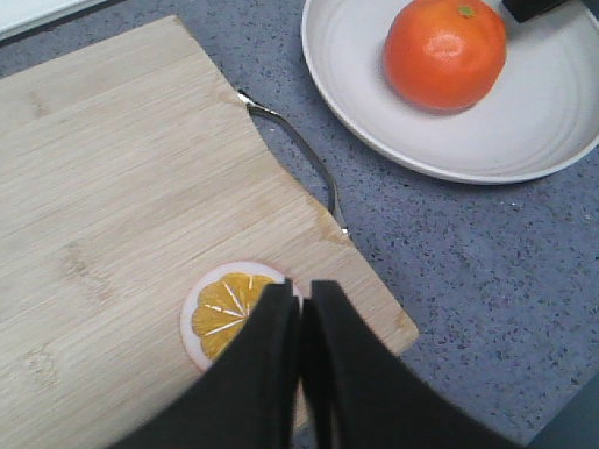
For the log: distance between the surface at column 456, row 76 and the surface at column 28, row 247 (centimeters)? Number only. 23.9
What's the range from the camera to the surface at column 9, row 15 (centimeters)? Number only. 34.6
how far away is the surface at column 28, row 247 from the camera in this shot
[centimeters] Number only. 27.2
Could you estimate how far the surface at column 219, row 391 is from the camera (centimeters)? Number only. 8.0
The surface at column 320, row 21 and the surface at column 31, row 340: which is further from the camera? surface at column 320, row 21
From the camera, how far is the surface at column 456, row 76 (centimeters)? Number only. 31.5
